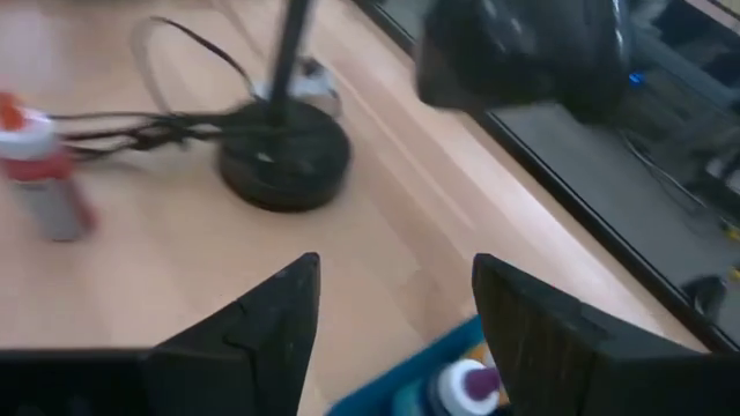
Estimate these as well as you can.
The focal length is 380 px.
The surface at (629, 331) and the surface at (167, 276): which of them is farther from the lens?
surface at (167, 276)
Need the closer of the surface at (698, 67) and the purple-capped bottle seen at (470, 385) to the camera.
purple-capped bottle seen at (470, 385)
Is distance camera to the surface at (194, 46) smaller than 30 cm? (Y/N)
N.
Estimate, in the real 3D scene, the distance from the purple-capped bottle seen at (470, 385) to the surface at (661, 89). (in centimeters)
312.8
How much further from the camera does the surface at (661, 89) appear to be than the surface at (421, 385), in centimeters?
228.1
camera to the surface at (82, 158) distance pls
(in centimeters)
29.9
